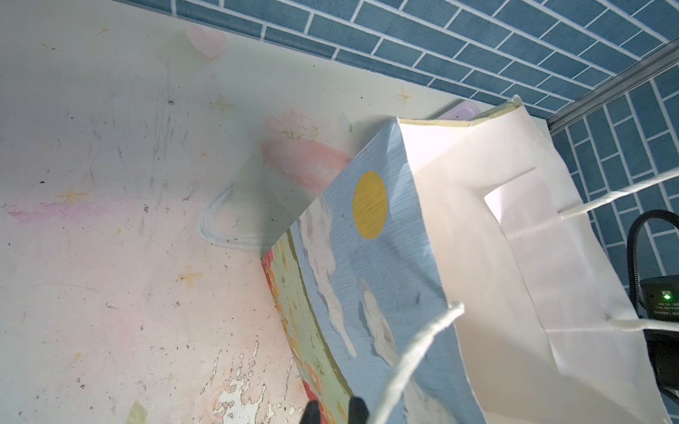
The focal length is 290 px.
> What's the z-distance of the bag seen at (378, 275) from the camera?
15.2 cm.
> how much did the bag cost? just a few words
can't tell from the photo
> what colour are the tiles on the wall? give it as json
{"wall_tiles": "blue"}
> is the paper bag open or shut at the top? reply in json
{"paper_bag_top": "open"}
